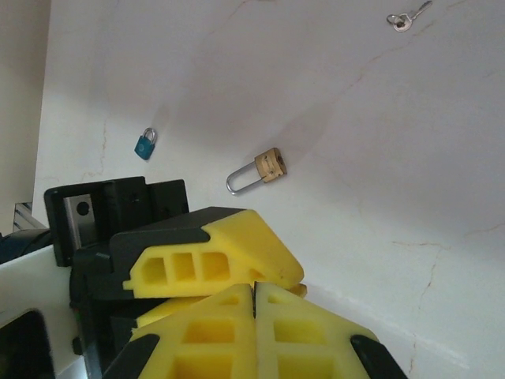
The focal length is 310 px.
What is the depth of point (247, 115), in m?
0.341
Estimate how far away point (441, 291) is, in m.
0.255
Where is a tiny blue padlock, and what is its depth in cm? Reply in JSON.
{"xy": [146, 144], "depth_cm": 41.5}
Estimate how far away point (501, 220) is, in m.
0.232
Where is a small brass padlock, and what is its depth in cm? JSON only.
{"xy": [271, 166], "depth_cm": 31.7}
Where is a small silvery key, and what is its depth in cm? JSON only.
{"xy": [402, 21], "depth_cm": 25.7}
